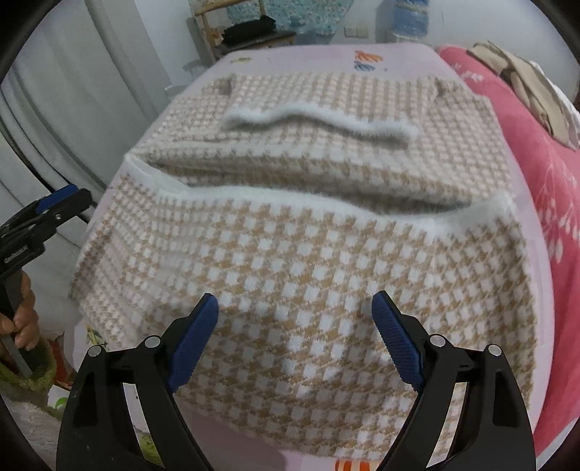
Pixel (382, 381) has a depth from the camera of 8.9 cm.
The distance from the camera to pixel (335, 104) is 16.0 cm.
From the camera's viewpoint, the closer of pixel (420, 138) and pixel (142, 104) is pixel (420, 138).
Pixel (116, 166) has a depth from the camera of 98.7 cm.
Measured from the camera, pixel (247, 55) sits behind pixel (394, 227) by 28.6 cm.
